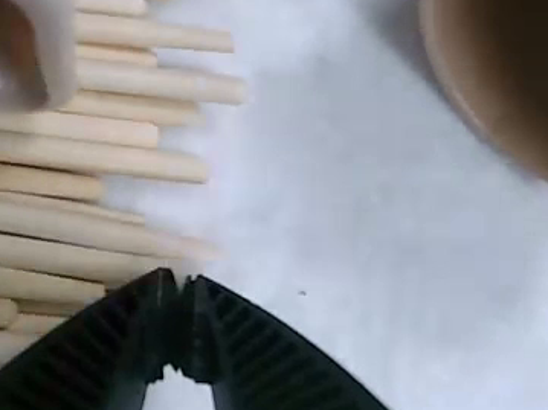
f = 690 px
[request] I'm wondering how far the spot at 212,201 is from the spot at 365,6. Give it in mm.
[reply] Somewhere around 61 millimetres.
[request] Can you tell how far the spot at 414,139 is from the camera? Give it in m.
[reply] The spot at 414,139 sits about 0.171 metres away.
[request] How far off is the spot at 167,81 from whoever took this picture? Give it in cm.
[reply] 14.8 centimetres or so.
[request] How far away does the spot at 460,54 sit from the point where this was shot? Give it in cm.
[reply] That's 16.4 centimetres.
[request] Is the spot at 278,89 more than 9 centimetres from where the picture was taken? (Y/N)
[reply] Y
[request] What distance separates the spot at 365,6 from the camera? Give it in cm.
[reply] It's roughly 16.9 centimetres from the lens.
